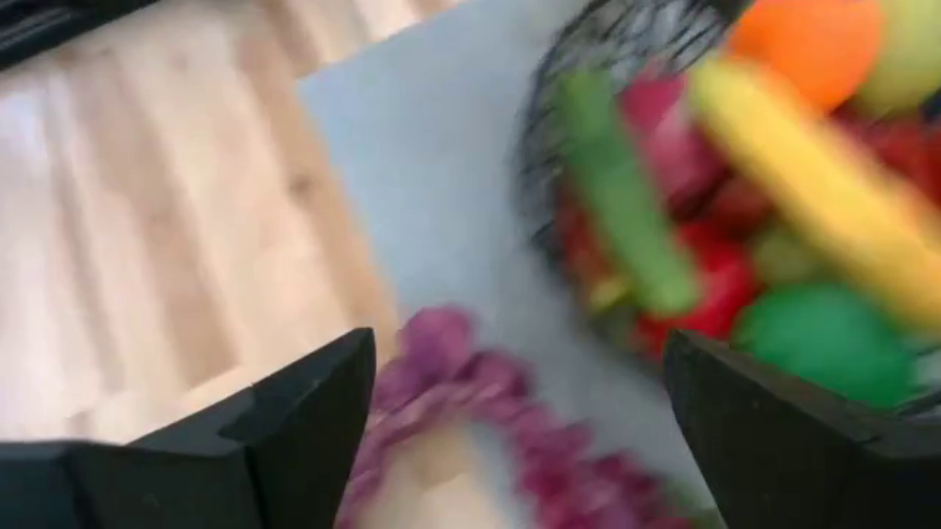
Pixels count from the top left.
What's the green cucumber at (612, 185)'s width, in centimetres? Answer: Around 3.8 centimetres across.
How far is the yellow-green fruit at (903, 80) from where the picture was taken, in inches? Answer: The depth is 10.1 inches.
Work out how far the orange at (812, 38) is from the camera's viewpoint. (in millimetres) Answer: Around 242 millimetres.
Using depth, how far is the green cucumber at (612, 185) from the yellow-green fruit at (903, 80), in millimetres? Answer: Close to 166 millimetres.
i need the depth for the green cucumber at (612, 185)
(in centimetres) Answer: About 26.9 centimetres from the camera.
